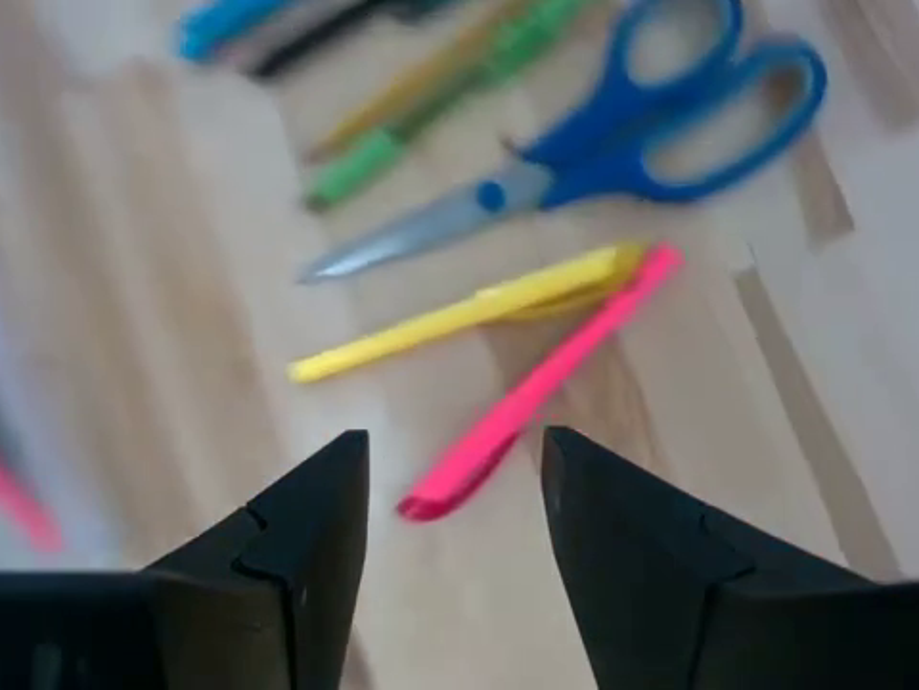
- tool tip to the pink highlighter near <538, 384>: 12.4 centimetres
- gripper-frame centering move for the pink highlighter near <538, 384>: 3.9 centimetres to the right, then 3.3 centimetres down
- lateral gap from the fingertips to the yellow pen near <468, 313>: 1.4 centimetres to the right
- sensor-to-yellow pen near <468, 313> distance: 23.0 centimetres
